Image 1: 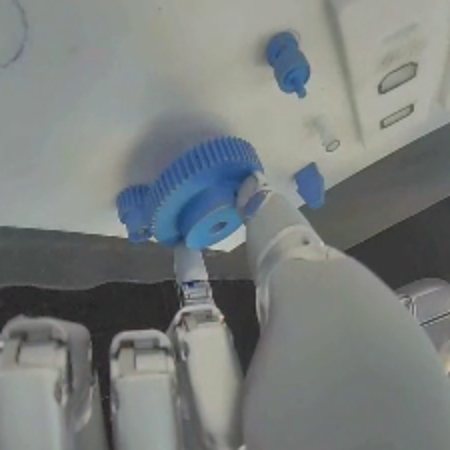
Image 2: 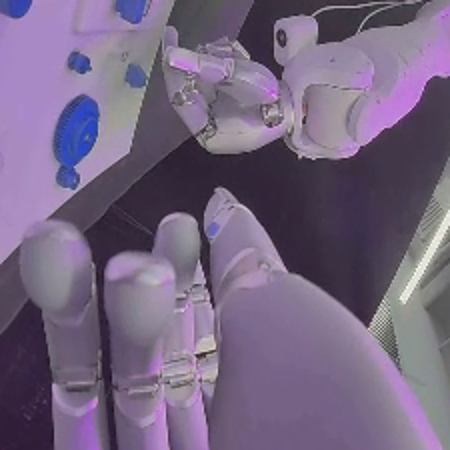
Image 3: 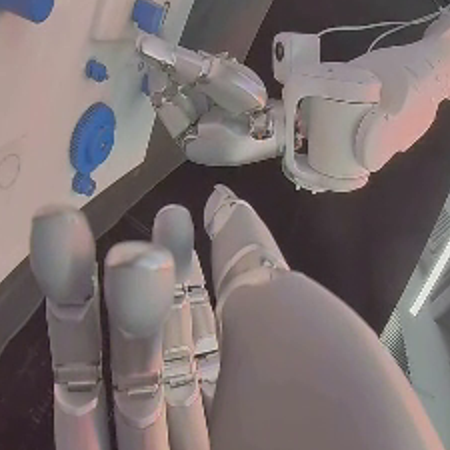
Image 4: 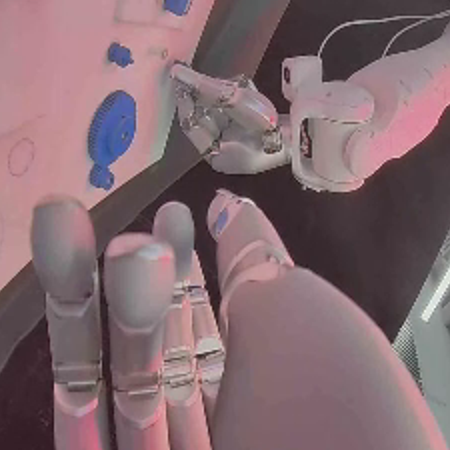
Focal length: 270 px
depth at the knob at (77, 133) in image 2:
24.9 cm
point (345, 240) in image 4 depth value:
114.6 cm
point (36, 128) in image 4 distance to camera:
17.2 cm
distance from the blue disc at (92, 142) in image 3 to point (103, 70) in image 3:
6.0 cm
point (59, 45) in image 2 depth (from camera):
19.0 cm
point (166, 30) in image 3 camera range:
30.1 cm
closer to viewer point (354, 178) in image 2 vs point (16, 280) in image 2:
point (16, 280) in image 2
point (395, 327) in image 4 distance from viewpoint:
117.1 cm
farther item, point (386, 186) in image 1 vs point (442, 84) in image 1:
point (386, 186) in image 1
